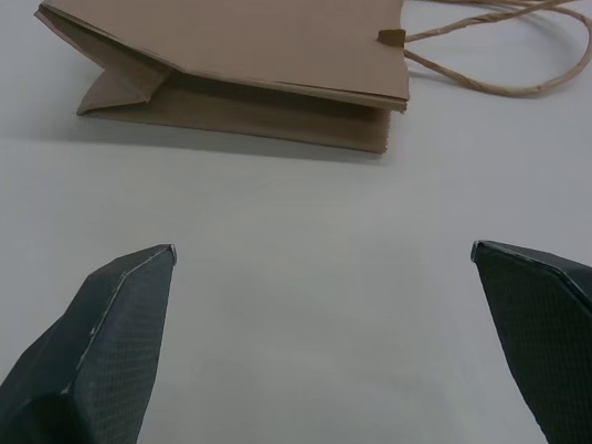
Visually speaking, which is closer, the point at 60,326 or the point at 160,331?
the point at 60,326

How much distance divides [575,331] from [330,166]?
0.127 metres

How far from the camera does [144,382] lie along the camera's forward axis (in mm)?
75

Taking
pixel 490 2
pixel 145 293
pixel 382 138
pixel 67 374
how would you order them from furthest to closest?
pixel 490 2 → pixel 382 138 → pixel 145 293 → pixel 67 374

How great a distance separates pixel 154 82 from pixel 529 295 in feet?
0.542

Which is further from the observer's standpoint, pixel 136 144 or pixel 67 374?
pixel 136 144

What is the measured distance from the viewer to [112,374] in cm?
6.2

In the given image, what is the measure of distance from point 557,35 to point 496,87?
0.225 feet

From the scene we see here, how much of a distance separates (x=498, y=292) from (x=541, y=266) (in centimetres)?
1.6

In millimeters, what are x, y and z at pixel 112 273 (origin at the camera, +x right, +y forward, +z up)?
(-31, 73, -9)

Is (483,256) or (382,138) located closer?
(483,256)

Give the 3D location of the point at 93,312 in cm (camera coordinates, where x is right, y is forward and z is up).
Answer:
(-3.0, 6.3, -1.3)

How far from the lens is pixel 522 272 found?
0.271 ft

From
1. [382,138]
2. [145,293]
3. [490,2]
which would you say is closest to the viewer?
[145,293]

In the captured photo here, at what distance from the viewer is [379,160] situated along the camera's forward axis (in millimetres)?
184

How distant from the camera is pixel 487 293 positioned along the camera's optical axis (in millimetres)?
97

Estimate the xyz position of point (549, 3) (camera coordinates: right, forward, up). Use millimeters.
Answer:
(131, 229, 113)

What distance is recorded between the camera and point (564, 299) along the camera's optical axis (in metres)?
0.071

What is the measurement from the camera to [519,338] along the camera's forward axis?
0.275 ft

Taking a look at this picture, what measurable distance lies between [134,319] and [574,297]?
0.070m

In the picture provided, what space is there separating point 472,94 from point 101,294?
196 mm

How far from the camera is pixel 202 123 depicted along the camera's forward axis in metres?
0.195

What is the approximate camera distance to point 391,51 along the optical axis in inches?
7.67
